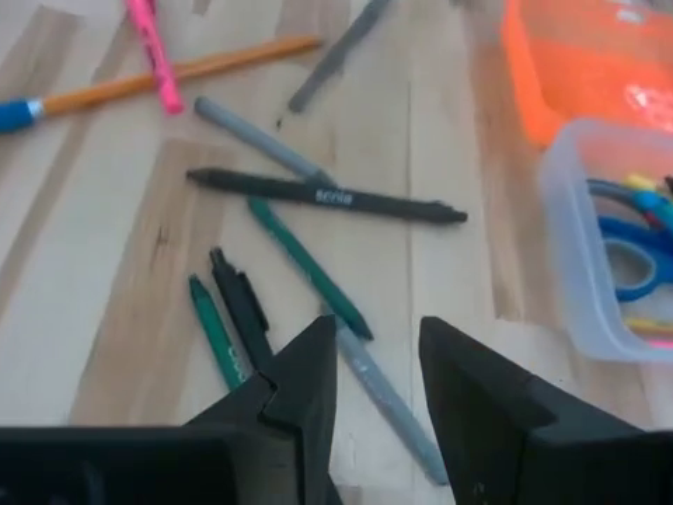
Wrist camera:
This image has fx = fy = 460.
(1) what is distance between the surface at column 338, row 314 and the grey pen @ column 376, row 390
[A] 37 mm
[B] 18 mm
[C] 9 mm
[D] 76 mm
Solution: [A] 37 mm
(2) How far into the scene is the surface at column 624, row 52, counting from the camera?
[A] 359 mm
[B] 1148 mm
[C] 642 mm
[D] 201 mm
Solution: [A] 359 mm
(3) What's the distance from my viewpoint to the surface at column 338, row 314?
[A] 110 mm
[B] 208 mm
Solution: [B] 208 mm
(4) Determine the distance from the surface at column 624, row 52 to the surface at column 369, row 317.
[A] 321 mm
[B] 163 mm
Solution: [A] 321 mm
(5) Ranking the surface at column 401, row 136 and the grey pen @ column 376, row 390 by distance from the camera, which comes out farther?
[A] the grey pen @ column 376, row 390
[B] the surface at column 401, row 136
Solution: [B] the surface at column 401, row 136
